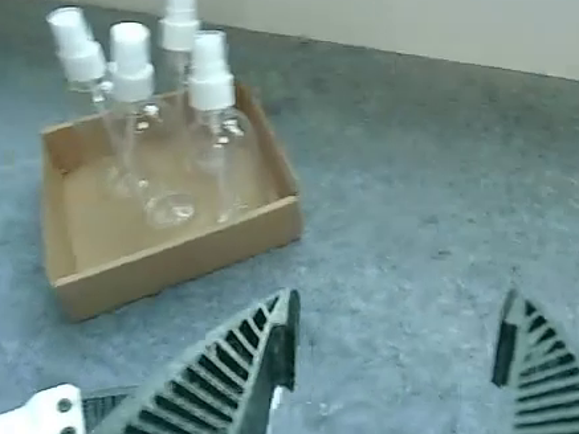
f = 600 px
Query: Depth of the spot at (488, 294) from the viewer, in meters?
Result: I'd say 0.353 m.
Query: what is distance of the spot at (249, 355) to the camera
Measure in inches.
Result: I'd estimate 3.9 in.
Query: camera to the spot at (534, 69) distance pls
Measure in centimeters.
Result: Depth: 49.4 cm.
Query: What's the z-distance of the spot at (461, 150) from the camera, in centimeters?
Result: 43.0 cm or so.
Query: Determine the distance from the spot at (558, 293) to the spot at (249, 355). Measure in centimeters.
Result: Estimated: 29.9 cm.
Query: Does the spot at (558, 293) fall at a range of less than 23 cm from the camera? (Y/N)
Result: N
